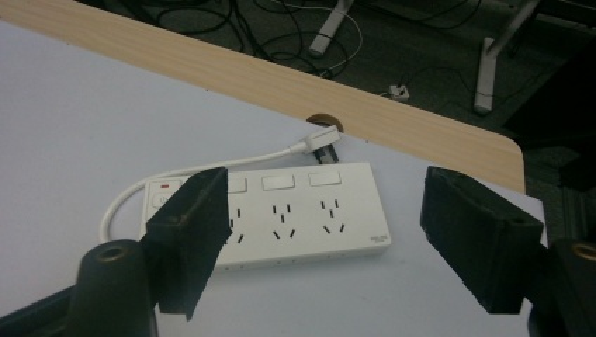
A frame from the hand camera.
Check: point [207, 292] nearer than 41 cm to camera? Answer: Yes
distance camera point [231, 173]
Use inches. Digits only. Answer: 11.3
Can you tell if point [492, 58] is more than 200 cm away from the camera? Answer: No
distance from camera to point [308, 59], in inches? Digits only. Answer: 51.9
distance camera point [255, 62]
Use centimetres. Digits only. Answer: 43.1
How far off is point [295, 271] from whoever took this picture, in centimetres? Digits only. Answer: 27.0
